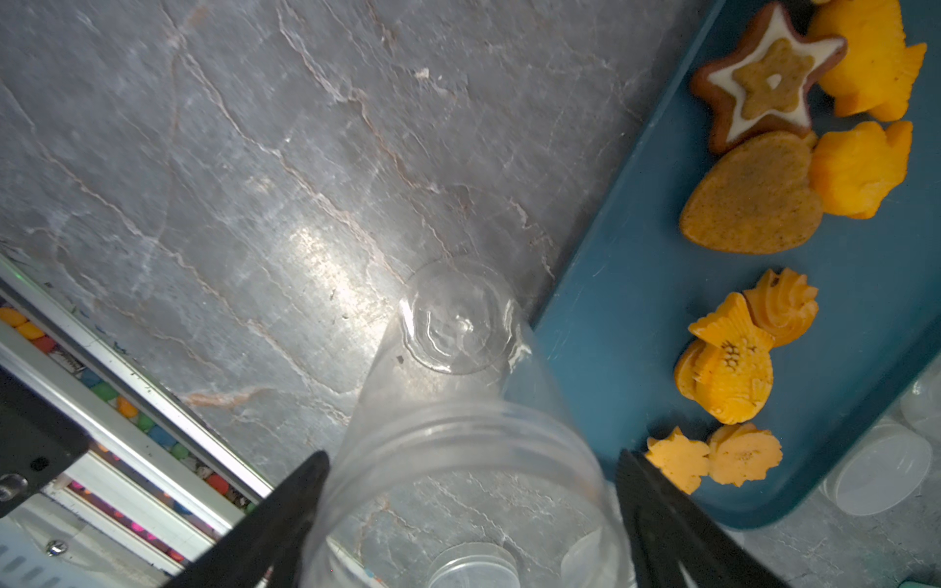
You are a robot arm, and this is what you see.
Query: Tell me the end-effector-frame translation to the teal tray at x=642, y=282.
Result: 87 mm to the right, 12 mm up and 93 mm forward.
